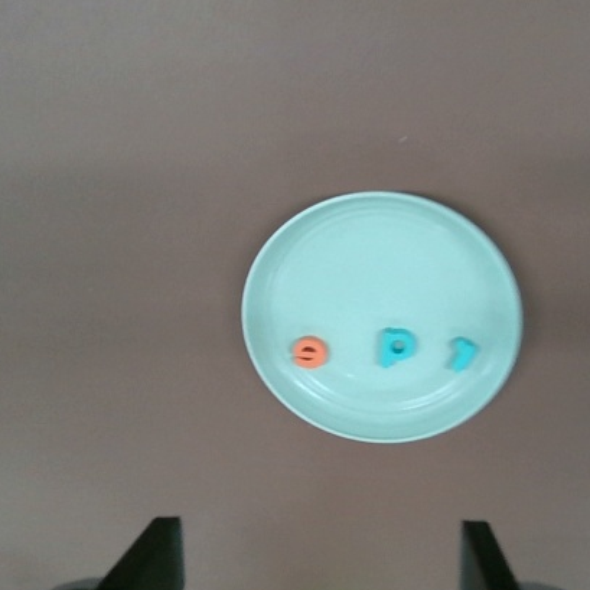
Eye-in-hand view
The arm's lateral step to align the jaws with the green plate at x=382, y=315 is 2.9 centimeters to the right.
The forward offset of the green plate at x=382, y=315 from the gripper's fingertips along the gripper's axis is 26.5 centimeters.
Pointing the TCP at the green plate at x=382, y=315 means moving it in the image up.
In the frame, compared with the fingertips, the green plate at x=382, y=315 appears higher.
